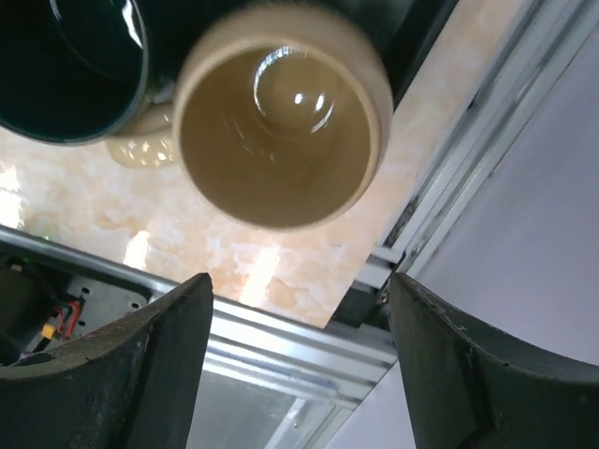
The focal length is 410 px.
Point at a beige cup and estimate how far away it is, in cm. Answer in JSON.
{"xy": [279, 111], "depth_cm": 23.0}
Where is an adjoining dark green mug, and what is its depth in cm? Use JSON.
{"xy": [55, 65], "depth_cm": 21.1}
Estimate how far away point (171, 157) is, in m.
0.190
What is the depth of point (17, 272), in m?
0.296
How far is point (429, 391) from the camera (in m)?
0.102
